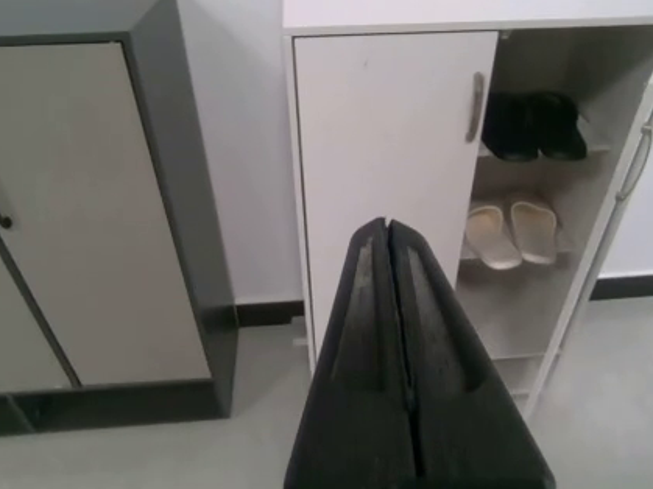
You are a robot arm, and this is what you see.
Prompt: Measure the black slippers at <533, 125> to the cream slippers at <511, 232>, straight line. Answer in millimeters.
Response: 212

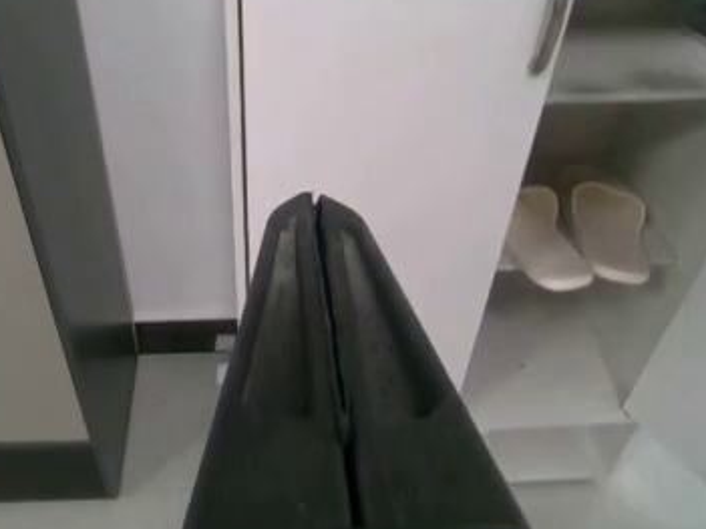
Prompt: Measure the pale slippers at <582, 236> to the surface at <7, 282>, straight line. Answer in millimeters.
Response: 615

